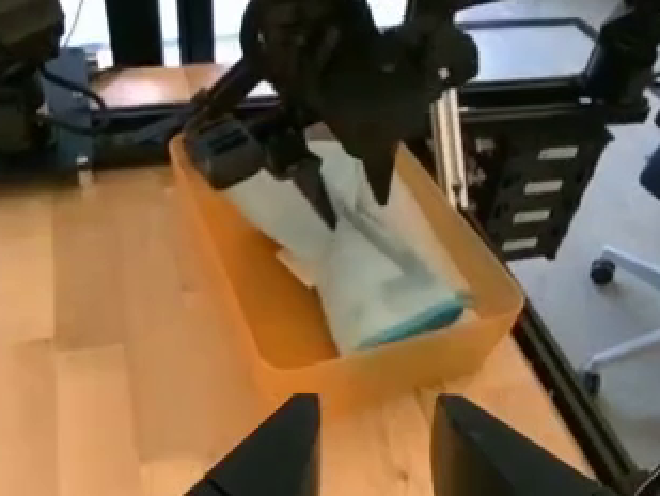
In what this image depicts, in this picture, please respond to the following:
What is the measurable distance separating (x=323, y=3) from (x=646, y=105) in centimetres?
52.1

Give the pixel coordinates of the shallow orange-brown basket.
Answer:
(265,321)

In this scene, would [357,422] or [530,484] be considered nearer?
[530,484]

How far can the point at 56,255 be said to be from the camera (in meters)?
0.544

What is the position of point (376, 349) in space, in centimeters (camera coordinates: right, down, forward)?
(2.8, 6.2, 42.0)

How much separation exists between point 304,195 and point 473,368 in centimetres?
16.9

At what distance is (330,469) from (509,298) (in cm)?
16.6

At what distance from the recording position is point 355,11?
0.381m

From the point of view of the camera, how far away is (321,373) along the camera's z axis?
41.3 cm

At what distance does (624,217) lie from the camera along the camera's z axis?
198.7 cm

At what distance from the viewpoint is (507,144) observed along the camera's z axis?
741mm

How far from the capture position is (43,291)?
0.515m

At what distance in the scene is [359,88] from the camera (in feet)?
1.249

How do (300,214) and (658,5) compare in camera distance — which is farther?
(658,5)

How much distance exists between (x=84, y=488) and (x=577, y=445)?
319 millimetres

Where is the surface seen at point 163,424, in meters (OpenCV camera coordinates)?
(-0.108, 0.114, 0.436)

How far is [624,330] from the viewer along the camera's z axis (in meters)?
1.657

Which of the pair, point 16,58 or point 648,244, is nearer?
point 16,58
